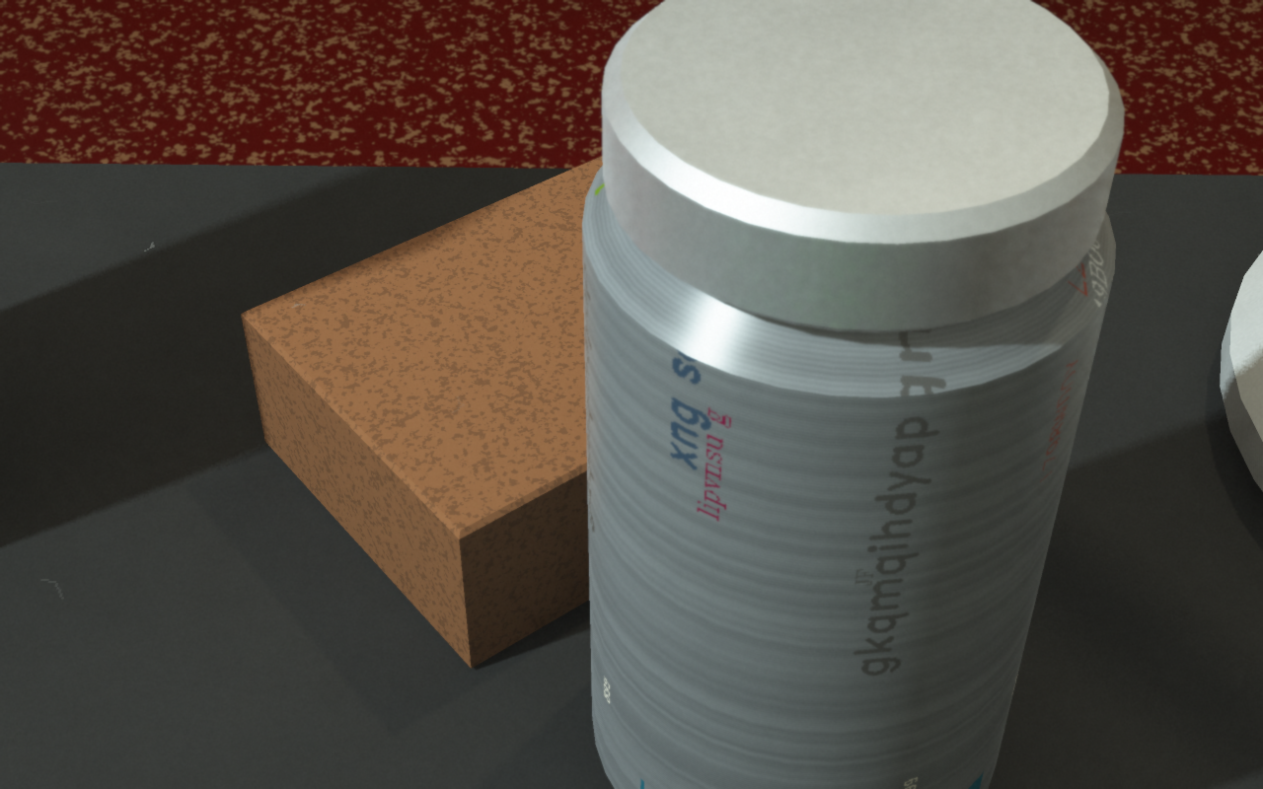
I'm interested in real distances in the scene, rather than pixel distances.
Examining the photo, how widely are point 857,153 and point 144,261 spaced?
0.22 metres

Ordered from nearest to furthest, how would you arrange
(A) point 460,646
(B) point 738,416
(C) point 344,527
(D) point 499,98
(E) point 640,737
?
(B) point 738,416 < (E) point 640,737 < (A) point 460,646 < (C) point 344,527 < (D) point 499,98

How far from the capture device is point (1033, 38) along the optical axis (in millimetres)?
193

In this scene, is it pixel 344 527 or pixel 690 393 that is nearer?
pixel 690 393

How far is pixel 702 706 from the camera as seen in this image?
220 millimetres

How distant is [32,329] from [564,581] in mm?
131

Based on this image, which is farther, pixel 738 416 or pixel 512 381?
pixel 512 381

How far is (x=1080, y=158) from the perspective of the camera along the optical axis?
0.17 meters

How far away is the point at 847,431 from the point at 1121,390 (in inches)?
6.38

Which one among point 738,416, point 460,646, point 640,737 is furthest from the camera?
point 460,646

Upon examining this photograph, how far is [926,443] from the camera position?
18.3 cm

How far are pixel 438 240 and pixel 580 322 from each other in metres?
0.04

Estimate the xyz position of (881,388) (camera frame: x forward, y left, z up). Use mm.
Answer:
(178, -26, 1)

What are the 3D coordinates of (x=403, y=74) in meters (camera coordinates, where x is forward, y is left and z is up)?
(2.032, 0.270, 0.379)

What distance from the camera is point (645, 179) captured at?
17.8 centimetres

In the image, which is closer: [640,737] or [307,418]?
[640,737]

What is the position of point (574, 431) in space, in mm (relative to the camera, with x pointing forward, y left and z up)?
(272, 9, -6)

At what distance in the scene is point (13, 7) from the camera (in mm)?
2147

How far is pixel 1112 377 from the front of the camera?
1.082 ft

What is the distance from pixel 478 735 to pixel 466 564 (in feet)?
0.09

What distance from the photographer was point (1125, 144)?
1.93 meters

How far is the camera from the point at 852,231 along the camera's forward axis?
168 millimetres

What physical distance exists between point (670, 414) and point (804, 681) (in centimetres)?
4.1
